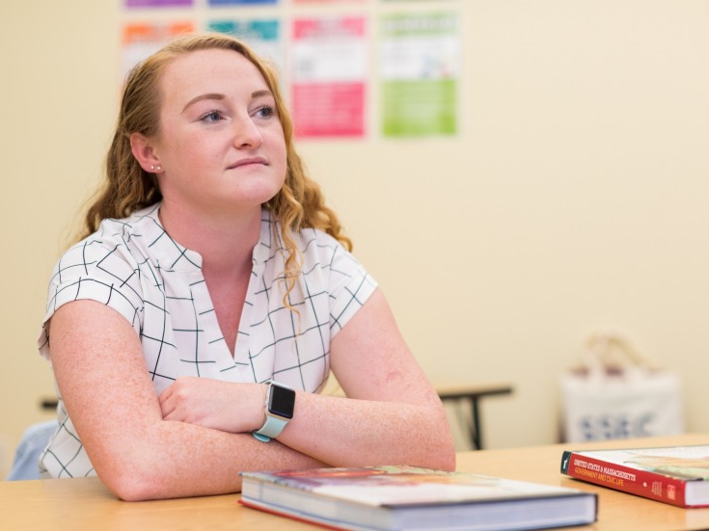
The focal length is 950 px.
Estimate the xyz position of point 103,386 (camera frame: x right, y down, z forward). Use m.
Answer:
(-0.32, 0.16, 1.23)

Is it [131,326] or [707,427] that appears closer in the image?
[131,326]

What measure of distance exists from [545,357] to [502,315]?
23cm

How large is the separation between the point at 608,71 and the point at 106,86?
6.42ft

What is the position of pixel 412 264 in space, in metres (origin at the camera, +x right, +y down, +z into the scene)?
(0.22, 0.00, 3.68)

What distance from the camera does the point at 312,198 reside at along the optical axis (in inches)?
67.4

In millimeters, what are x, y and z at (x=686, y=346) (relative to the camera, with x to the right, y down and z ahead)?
(1256, 307, 3571)

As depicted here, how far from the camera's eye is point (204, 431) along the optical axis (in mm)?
1193

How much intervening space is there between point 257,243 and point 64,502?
621 millimetres

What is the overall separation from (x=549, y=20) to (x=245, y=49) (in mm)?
2277

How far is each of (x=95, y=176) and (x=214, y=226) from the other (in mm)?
2367

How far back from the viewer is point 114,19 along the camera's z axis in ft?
12.4

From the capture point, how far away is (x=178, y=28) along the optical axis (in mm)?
3786

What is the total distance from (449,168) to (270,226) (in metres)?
2.09

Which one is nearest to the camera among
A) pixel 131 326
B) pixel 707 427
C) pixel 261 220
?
pixel 131 326

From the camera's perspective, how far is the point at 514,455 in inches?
55.7

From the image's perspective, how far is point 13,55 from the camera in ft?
12.6

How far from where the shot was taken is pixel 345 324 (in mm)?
1545

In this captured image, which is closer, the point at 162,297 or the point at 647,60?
the point at 162,297

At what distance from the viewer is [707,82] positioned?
355cm

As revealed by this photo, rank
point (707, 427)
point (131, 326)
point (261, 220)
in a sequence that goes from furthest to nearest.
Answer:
point (707, 427) > point (261, 220) > point (131, 326)

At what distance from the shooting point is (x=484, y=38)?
362cm

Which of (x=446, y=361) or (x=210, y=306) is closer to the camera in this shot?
(x=210, y=306)
